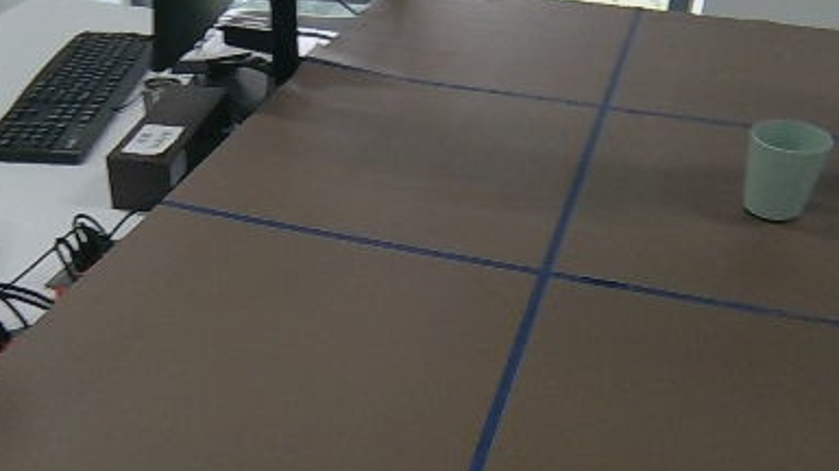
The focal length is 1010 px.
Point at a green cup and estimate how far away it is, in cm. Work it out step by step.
Pixel: (789, 151)
Opposite edges: (771, 218), (795, 121)
Apparent size = sqrt((795 - 771)^2 + (218 - 121)^2) = 100 px
Actual size ≈ 10.4 cm
Depth = focal length * actual size / apparent size = 1010 * 10.4 / 100 = 105.0 cm
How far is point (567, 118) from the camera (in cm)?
121.5
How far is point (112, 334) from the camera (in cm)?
84.0
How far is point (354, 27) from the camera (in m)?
1.44
